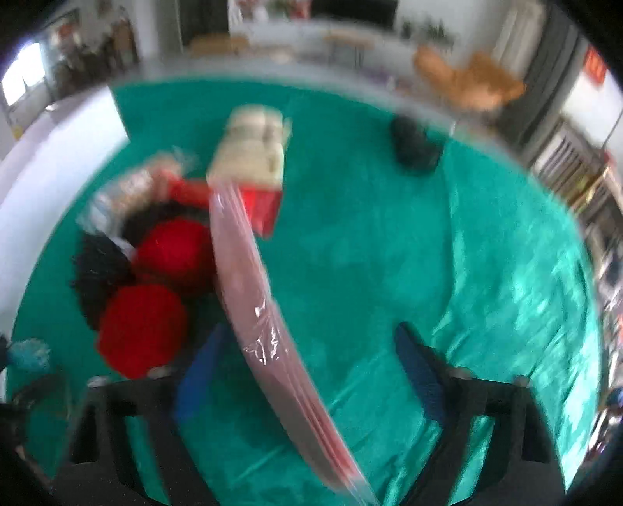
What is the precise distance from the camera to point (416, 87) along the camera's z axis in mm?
1707

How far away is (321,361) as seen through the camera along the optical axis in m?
0.145

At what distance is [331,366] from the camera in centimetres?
14.4

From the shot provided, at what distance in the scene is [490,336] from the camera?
15.8cm

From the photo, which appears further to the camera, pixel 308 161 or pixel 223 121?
pixel 223 121

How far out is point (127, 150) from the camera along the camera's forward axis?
9.16 inches

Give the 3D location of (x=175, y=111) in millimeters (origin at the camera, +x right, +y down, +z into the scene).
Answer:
(-207, -227, 278)

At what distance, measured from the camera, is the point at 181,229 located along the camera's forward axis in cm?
12.5

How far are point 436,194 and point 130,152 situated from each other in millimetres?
384

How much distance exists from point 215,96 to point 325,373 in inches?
15.87

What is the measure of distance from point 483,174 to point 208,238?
36.3 centimetres

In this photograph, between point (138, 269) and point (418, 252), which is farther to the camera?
point (418, 252)

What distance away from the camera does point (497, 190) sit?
256 millimetres

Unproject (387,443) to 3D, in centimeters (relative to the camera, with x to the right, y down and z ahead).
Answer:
(5.3, 12.5, 11.9)

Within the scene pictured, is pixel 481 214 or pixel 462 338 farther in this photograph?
pixel 481 214

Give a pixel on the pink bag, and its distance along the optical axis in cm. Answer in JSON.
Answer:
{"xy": [265, 311], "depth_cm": 10.0}

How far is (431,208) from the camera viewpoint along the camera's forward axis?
0.718 ft

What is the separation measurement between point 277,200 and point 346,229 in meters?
0.061
